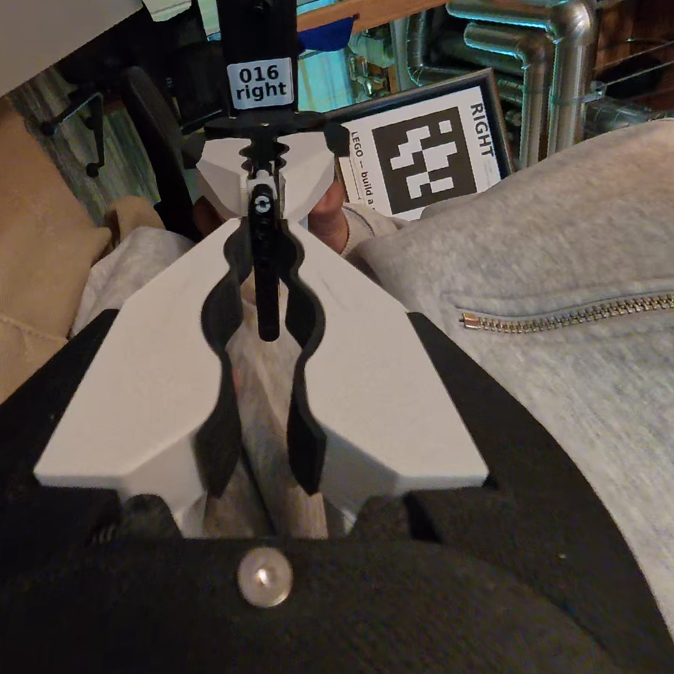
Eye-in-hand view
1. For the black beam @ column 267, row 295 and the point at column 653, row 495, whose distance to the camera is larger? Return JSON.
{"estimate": "point at column 653, row 495"}
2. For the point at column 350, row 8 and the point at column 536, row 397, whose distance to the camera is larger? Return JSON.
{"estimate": "point at column 350, row 8"}
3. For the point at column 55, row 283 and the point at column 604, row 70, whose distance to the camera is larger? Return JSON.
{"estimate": "point at column 604, row 70"}
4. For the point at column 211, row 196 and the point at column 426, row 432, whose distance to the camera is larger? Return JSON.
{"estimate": "point at column 211, row 196"}
